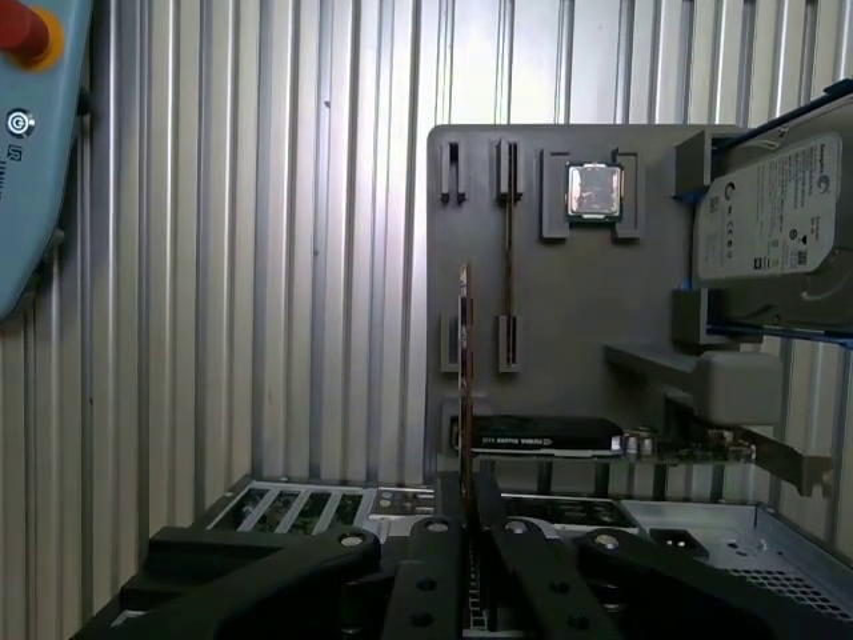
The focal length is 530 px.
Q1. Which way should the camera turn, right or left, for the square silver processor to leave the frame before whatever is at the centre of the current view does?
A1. left

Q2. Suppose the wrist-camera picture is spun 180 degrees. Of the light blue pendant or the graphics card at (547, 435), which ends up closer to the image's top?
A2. the graphics card

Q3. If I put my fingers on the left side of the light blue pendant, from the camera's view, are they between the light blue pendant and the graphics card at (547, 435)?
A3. no

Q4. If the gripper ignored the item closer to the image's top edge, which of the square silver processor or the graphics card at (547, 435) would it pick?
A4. the graphics card

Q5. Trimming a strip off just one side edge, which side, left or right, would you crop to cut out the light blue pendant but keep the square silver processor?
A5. left

